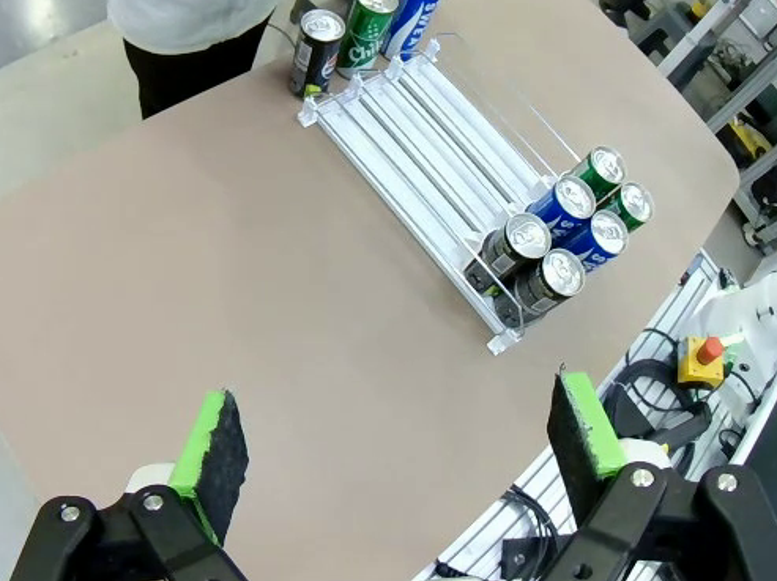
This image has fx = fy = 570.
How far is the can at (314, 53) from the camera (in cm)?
68.1
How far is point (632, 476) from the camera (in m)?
0.097
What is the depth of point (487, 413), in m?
0.606
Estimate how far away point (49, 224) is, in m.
0.570
